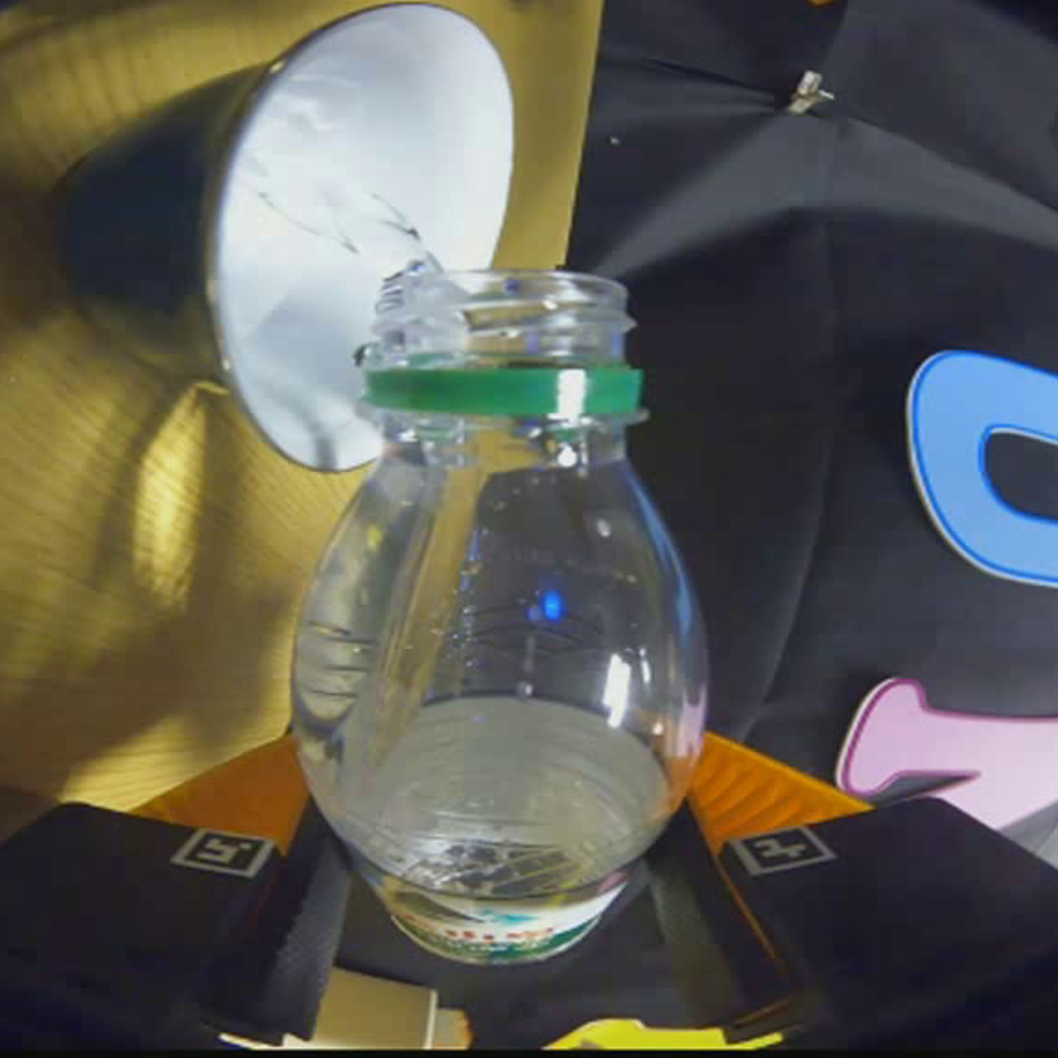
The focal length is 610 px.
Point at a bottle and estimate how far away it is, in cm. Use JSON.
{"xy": [498, 677], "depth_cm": 7.9}
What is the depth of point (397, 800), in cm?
8.4
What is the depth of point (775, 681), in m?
0.420
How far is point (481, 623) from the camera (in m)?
0.079
